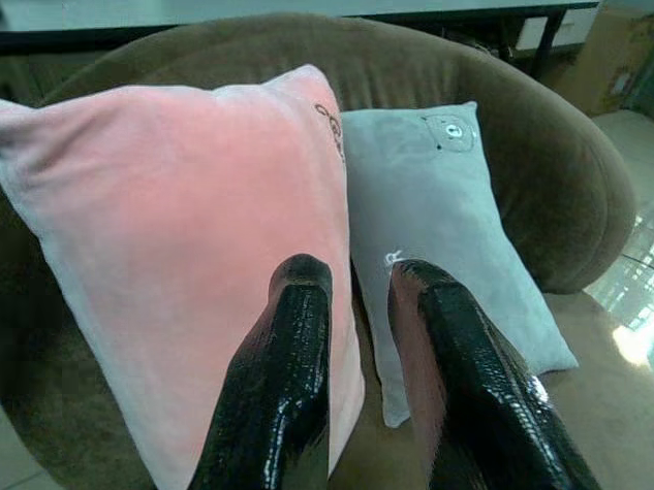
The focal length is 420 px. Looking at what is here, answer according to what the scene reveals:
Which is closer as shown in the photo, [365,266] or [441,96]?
[365,266]

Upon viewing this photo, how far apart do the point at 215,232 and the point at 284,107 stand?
0.12 metres

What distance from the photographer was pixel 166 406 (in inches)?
11.30

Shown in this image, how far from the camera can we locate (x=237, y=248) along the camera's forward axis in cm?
28.0

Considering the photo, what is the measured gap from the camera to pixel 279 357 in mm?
63

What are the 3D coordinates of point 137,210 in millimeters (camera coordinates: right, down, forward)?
(-112, -20, 248)

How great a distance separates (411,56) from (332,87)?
5.83 inches

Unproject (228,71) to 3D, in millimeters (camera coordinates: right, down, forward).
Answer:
(-125, -221, 532)

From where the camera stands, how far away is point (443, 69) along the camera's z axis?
658 millimetres

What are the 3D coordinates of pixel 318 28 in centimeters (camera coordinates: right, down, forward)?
(-1.2, -31.5, 60.7)

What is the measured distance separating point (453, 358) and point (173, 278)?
0.758 ft

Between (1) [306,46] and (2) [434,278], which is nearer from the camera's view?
(2) [434,278]

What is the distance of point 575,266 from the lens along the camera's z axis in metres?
0.64

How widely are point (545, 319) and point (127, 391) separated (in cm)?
44.7

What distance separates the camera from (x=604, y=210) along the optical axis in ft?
1.99

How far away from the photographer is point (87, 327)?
0.894 ft

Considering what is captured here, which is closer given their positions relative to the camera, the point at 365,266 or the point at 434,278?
the point at 434,278

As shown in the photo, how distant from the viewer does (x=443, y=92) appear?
0.65 metres

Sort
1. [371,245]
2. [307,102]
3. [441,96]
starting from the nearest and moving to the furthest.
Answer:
[307,102] → [371,245] → [441,96]

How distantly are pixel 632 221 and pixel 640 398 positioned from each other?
0.25m

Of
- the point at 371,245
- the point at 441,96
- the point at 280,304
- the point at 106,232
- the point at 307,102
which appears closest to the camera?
the point at 280,304

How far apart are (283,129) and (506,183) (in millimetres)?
458

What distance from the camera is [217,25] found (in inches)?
21.52
